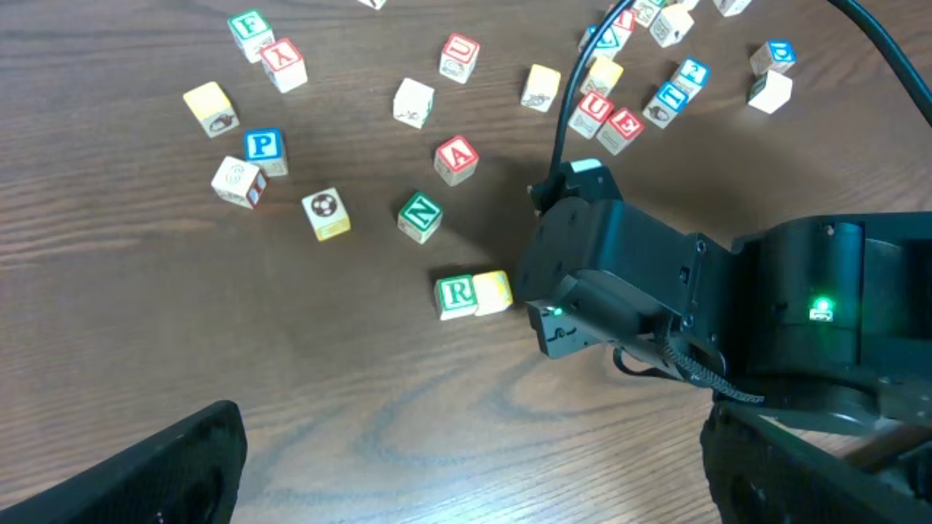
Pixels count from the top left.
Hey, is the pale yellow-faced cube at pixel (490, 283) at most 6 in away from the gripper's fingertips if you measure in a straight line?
no

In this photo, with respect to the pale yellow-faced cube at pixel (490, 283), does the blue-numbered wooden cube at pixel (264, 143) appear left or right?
left

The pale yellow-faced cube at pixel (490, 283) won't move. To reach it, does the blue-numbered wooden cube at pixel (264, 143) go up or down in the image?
down

